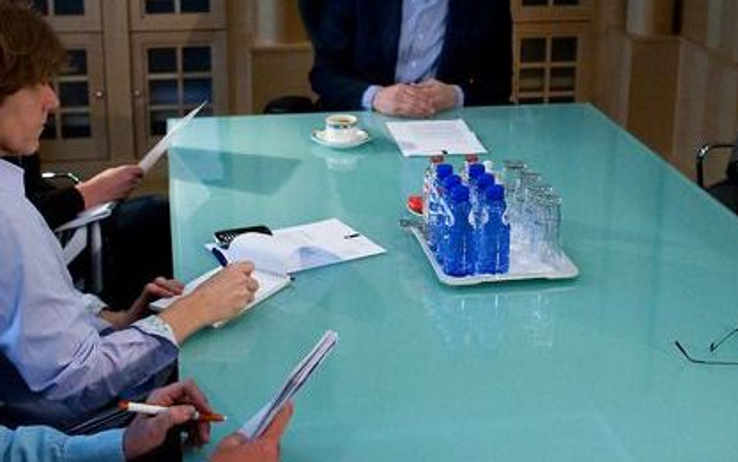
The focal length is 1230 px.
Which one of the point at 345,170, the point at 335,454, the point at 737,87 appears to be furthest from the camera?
the point at 737,87

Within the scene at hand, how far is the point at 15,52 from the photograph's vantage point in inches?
76.6

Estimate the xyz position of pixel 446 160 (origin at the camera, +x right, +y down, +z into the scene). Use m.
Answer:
(0.18, -0.17, 2.88)

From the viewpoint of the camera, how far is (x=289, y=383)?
1.58 m

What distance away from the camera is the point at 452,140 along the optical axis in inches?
120

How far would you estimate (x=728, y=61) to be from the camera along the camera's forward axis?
4436 millimetres

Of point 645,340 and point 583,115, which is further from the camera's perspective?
point 583,115

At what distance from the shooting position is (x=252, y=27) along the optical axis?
4901 millimetres

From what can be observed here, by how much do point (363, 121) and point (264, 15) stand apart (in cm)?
163

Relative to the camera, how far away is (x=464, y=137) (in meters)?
3.07

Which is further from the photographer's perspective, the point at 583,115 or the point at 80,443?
the point at 583,115

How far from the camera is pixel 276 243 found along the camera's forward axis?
2309mm

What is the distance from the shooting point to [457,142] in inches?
119

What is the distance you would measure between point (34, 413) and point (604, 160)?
1.54 meters

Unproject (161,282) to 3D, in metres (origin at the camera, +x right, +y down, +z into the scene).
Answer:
(-0.37, 0.09, 2.17)

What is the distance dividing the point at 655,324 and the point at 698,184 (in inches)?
39.5

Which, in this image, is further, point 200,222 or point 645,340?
point 200,222

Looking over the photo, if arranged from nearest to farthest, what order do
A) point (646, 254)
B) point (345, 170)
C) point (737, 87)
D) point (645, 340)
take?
1. point (645, 340)
2. point (646, 254)
3. point (345, 170)
4. point (737, 87)

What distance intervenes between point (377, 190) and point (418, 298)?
594 mm

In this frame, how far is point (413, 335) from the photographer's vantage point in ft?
6.49

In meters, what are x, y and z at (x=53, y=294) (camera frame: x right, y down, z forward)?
(-0.47, 0.10, 1.85)

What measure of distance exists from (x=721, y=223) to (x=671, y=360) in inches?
26.9

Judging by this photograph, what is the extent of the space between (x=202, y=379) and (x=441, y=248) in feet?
1.85
